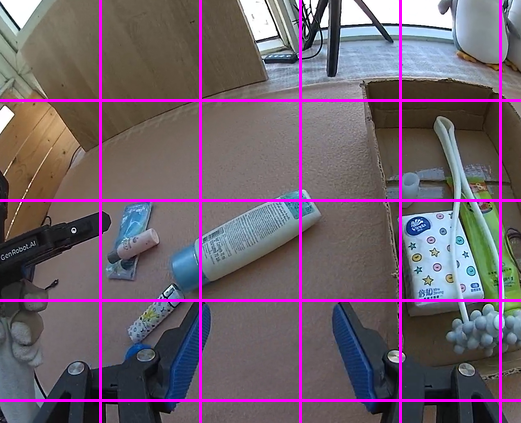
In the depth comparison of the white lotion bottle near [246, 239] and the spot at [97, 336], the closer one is the white lotion bottle near [246, 239].
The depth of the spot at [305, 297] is 195 mm.
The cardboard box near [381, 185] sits 157 mm from the camera.
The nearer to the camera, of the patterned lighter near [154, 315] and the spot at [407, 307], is the spot at [407, 307].
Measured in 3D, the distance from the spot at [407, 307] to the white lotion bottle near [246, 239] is 142 mm.
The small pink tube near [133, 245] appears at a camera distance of 268 mm.
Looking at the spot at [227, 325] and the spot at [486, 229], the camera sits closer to the spot at [486, 229].
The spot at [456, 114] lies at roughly 205 mm from the camera.
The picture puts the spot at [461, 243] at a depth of 137 mm.
